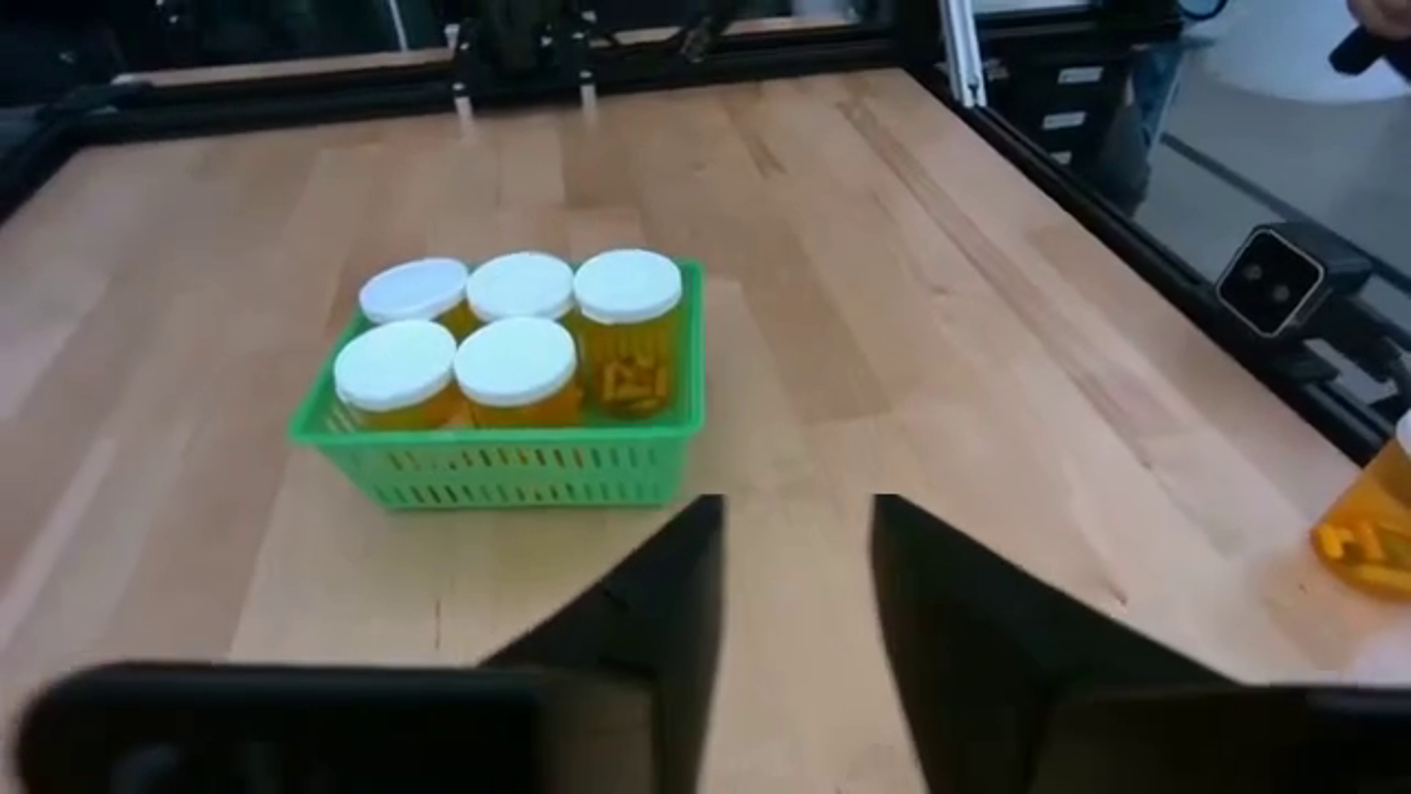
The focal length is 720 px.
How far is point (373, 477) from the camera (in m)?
0.27
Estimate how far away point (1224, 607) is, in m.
0.27
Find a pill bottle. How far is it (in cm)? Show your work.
Position in the image: (393, 367)
Opposite edges: (335, 386), (453, 369)
Size in pixels = √((453 − 335)² + (386 − 369)²) = 119 px
Physical size ≈ 4.2 cm
Depth = focal length × physical size ÷ size in pixels = 720 × 4.2 ÷ 119 = 25.4 cm
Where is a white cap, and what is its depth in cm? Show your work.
Position in the image: (629, 279)
Opposite edges: (574, 286), (682, 286)
Size in pixels = 682 − 574 = 108 px
Physical size ≈ 4.5 cm
Depth = focal length × physical size ÷ size in pixels = 720 × 4.5 ÷ 108 = 30.0 cm
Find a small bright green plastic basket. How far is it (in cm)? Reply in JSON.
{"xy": [600, 464], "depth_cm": 27.2}
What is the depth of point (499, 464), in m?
0.27
